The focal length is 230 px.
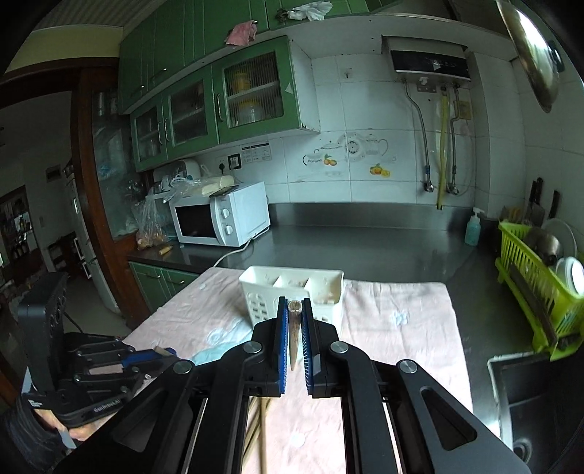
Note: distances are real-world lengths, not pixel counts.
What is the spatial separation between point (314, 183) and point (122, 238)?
4.024ft

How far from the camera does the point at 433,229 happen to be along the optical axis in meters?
0.959

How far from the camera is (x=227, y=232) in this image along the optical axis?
0.973 m

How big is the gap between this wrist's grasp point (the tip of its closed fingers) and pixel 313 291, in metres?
0.320

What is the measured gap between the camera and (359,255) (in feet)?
2.636

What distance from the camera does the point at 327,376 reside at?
2.51 inches

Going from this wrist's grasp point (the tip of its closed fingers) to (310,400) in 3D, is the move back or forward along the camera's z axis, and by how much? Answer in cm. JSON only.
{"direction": "forward", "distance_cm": 18.2}

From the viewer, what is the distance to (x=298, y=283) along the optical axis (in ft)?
1.471

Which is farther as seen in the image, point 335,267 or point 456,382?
point 335,267

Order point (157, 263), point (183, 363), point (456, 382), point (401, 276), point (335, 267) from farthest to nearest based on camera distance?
point (157, 263) → point (335, 267) → point (401, 276) → point (456, 382) → point (183, 363)

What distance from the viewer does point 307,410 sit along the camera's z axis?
0.965ft

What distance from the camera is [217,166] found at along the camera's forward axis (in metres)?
1.272

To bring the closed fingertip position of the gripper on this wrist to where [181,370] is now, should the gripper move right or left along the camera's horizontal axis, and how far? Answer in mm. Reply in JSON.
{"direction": "left", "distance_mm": 36}

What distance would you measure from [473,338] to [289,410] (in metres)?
0.421

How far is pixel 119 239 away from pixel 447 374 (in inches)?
63.85

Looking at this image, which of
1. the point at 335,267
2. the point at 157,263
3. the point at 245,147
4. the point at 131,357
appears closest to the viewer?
the point at 131,357

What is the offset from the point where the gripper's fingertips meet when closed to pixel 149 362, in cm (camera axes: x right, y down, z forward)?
(-13.5, 7.1, 3.2)

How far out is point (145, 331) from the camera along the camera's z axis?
48.9cm

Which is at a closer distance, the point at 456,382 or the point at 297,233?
the point at 456,382

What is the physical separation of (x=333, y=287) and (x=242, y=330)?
23.8cm

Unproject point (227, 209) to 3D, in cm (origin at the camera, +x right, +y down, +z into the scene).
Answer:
(-27.0, -16.3, 92.1)

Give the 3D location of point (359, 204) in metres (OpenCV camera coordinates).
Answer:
(0.338, -0.218, 1.067)

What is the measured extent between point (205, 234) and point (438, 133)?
1.226 m

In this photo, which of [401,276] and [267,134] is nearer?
[401,276]

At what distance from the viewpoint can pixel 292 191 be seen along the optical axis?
1.182 m

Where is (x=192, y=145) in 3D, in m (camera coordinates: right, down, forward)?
(-0.469, -0.489, 0.912)

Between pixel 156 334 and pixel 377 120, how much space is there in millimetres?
1185
